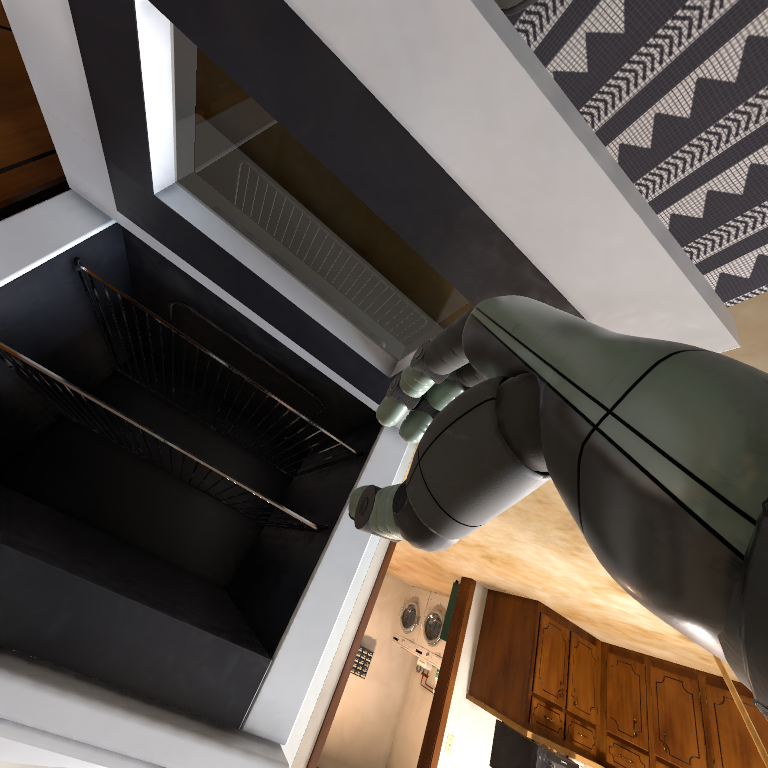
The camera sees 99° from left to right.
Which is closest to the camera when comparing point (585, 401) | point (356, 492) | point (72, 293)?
point (585, 401)

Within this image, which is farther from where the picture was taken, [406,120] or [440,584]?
[440,584]

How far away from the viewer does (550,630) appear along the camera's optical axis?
284.4 centimetres

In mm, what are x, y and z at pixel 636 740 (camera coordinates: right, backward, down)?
(2017, -2588, 2848)

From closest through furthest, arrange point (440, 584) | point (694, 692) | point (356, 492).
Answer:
1. point (356, 492)
2. point (694, 692)
3. point (440, 584)

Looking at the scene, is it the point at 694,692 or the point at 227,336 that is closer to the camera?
the point at 227,336

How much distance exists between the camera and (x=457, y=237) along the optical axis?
1.066 feet

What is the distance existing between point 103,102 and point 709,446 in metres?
0.599

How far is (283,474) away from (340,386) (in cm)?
53.5

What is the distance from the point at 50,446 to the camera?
2.656 ft

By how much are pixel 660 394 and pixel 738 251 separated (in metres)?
0.748

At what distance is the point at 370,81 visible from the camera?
25.8 centimetres

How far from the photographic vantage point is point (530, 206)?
0.915ft

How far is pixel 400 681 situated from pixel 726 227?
6.853 metres

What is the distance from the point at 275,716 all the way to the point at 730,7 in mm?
1060

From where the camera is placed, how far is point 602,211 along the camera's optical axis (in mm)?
261

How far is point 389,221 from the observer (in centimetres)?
34.2

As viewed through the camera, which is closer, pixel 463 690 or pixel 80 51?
pixel 80 51

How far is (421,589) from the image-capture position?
17.829 feet

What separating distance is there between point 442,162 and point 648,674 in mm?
4271

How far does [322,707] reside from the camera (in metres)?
2.320

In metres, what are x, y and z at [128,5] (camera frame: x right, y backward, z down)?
(-0.226, -0.286, -0.334)

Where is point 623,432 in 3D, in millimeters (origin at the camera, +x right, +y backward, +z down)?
(46, -62, 9)
